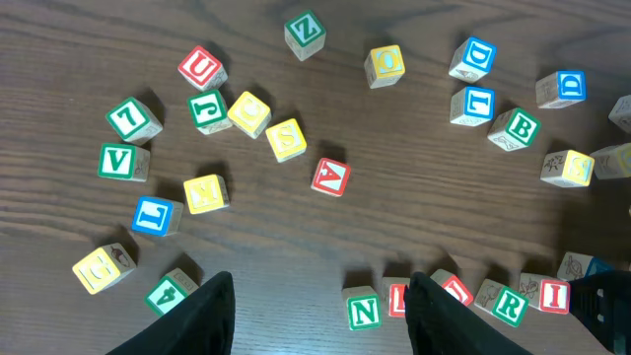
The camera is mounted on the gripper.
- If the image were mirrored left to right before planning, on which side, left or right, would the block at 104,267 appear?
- right
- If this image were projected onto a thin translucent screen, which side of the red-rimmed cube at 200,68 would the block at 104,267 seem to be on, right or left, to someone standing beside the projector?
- left
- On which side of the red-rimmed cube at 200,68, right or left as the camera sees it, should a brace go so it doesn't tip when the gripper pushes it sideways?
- left
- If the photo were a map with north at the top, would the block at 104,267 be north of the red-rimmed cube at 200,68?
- no
